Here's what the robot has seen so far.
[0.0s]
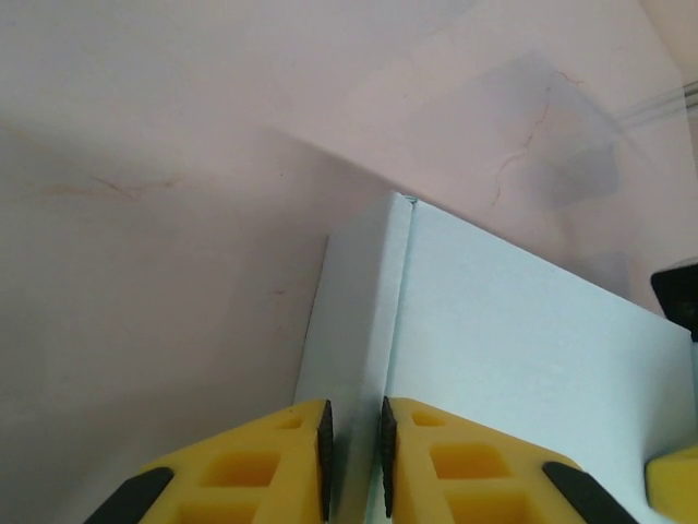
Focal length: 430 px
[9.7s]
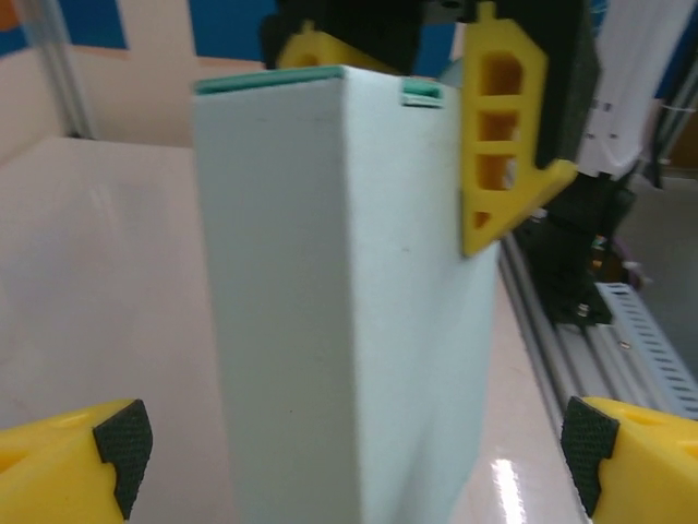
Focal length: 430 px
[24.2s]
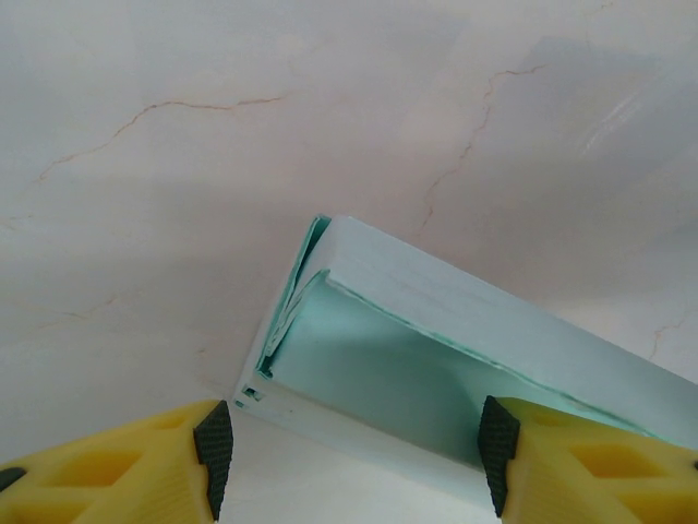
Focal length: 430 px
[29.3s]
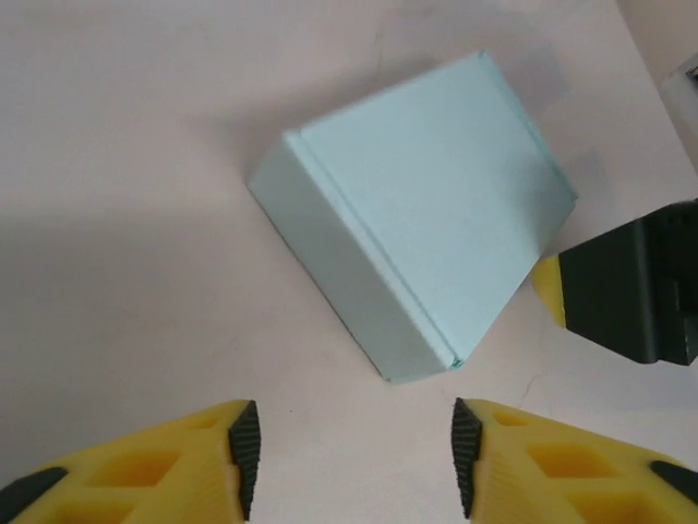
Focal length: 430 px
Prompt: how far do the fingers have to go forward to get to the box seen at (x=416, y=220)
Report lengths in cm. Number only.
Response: 8.5

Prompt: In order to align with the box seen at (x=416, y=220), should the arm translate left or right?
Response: right

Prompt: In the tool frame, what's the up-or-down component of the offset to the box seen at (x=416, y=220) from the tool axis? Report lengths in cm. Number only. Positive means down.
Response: -1.5

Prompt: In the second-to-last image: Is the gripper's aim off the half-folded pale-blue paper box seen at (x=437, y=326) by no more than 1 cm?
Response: no

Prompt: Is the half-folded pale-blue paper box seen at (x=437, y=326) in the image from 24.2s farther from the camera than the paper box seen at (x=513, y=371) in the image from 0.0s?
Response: no

